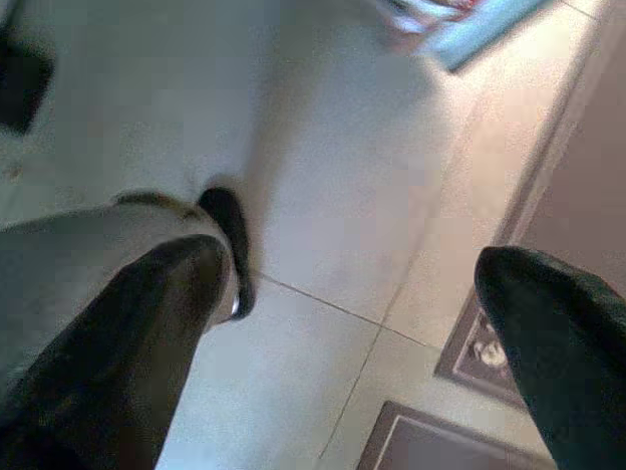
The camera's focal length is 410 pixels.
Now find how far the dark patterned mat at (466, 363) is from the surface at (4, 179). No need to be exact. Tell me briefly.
Somewhere around 73 cm.
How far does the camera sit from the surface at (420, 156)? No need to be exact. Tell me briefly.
Around 59 cm.
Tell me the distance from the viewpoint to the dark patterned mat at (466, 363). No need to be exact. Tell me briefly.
63 cm, roughly.
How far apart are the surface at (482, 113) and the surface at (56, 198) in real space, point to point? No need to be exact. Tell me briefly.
roughly 63 cm
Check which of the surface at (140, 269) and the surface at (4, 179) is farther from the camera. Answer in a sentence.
The surface at (4, 179) is further.
